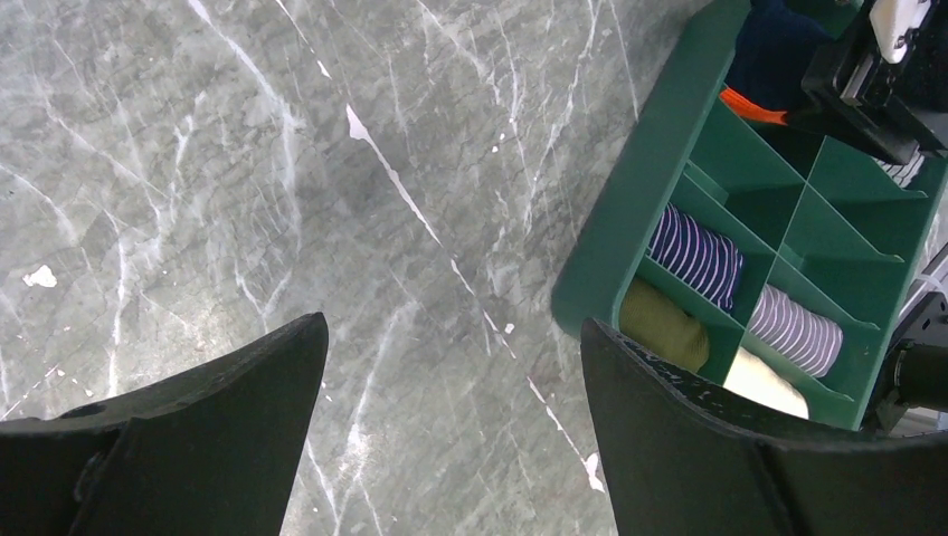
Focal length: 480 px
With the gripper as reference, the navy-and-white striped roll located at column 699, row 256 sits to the right.
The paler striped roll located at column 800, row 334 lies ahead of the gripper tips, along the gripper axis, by 109 millimeters.
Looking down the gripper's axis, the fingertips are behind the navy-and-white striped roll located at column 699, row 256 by 132 millimeters.
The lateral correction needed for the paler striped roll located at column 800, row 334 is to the right.
